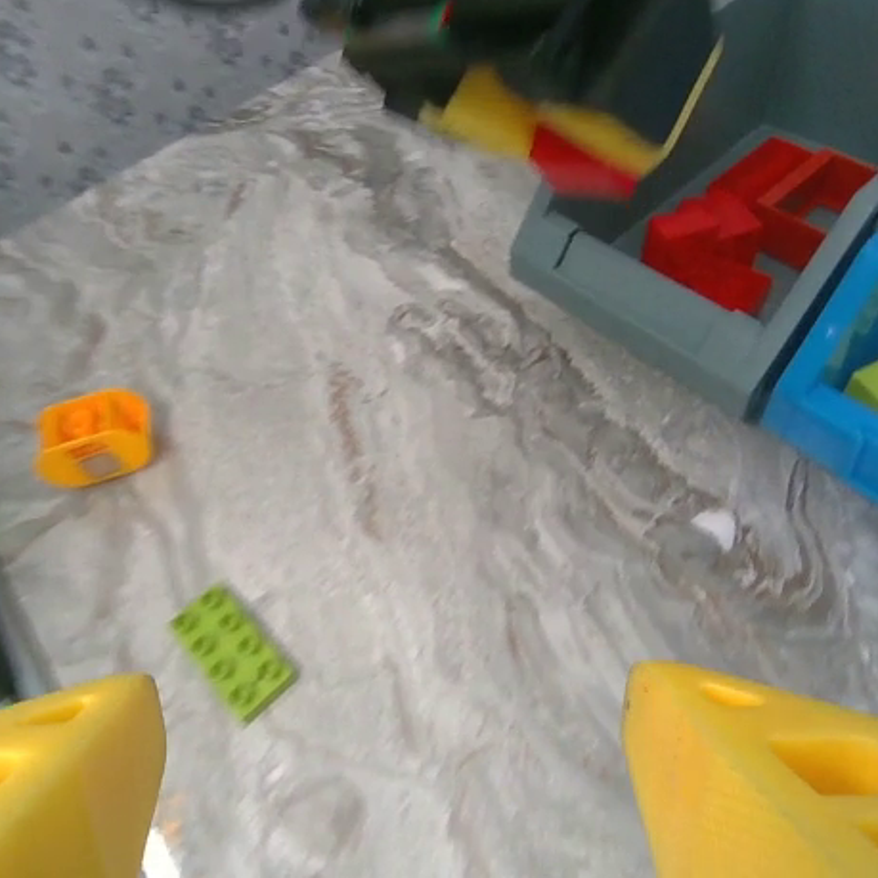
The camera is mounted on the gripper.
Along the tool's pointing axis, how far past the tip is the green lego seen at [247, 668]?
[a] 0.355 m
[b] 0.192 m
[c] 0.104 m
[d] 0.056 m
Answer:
b
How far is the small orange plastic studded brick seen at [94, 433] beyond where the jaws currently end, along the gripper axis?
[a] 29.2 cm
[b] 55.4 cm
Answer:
a
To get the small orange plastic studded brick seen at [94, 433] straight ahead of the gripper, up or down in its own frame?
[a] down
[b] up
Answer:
a
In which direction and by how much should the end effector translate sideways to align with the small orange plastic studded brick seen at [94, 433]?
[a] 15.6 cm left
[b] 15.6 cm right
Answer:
a
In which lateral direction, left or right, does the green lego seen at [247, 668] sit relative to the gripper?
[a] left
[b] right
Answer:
a
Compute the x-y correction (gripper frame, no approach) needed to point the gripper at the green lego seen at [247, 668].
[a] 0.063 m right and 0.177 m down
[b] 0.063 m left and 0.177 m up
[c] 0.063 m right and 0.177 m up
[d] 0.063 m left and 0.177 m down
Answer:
d
